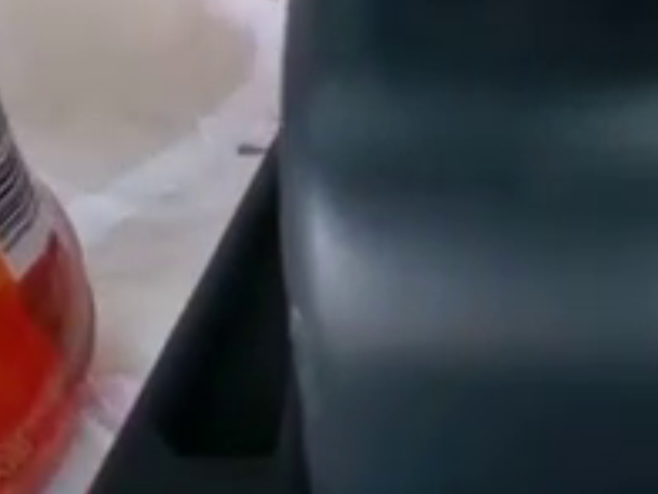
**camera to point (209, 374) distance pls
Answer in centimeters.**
9.1 centimeters

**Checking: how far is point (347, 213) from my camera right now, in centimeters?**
5.4 centimeters

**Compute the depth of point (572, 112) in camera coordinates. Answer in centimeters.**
5.3 centimeters

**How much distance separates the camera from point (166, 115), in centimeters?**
21.7 centimeters

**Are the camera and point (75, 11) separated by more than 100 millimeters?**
yes

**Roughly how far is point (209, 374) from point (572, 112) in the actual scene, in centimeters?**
4.7 centimeters

